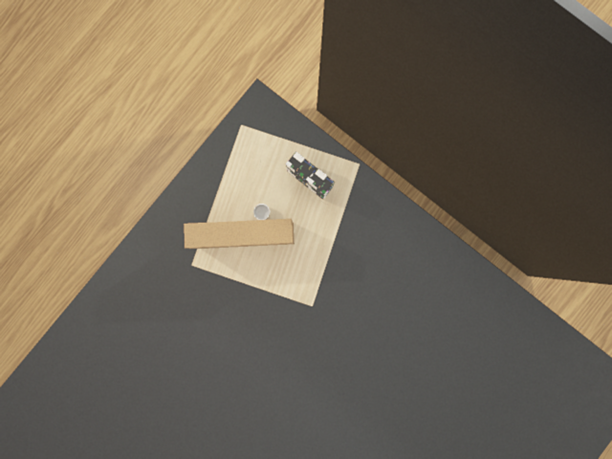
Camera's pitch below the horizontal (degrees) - 87°
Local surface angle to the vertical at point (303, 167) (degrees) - 90°
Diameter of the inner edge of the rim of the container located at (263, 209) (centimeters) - 3 cm
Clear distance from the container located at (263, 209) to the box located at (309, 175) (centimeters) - 9 cm
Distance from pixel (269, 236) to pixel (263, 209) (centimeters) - 13 cm
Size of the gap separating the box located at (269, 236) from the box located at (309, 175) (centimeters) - 8 cm
